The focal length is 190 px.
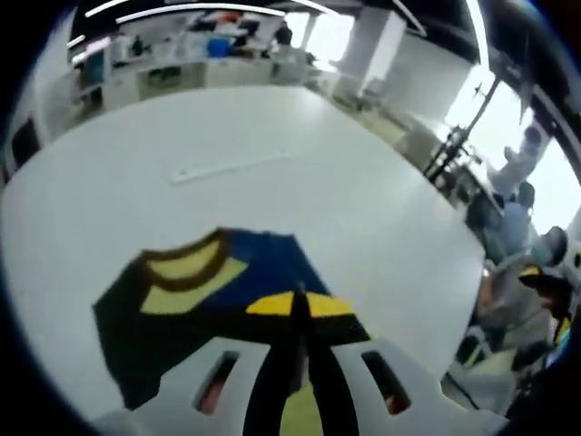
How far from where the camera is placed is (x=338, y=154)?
502 mm

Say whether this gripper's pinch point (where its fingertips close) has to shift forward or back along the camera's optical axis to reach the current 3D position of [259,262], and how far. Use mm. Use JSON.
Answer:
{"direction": "forward", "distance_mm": 128}

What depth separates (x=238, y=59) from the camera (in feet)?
5.016

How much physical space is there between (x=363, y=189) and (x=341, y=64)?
459.8 centimetres

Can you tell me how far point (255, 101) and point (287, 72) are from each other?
70.32 inches

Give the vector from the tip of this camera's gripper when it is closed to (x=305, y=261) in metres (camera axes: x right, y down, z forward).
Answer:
(0.014, 0.019, 0.149)

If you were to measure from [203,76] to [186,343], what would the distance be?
7.614 feet

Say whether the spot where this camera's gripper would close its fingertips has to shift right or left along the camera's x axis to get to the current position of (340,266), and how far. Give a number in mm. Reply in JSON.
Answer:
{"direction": "right", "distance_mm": 69}

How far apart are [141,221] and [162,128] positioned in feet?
1.068

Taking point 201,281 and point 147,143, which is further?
point 147,143

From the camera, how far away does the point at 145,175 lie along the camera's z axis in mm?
293

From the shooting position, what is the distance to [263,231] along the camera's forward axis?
0.957 feet

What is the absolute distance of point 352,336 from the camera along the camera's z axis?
0.213 ft

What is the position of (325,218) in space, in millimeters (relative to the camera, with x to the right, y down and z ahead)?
(50, 10, 342)

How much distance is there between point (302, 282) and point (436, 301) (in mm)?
277

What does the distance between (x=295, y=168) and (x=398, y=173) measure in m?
0.349

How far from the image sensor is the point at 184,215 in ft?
0.883

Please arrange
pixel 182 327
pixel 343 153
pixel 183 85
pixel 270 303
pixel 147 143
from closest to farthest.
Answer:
pixel 270 303 → pixel 182 327 → pixel 147 143 → pixel 343 153 → pixel 183 85

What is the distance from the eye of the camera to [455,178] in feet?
5.026

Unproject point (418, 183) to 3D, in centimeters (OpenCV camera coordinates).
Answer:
(40.5, -10.0, 54.9)

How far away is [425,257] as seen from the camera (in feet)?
1.123

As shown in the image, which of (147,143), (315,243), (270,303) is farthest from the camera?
(147,143)

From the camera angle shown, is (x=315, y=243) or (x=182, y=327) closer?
(x=182, y=327)

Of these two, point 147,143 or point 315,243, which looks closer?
point 315,243

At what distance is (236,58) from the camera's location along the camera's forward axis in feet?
5.028

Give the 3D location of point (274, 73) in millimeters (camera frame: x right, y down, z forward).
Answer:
(-289, -1754, 1954)

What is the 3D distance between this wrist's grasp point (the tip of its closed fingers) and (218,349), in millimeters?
76
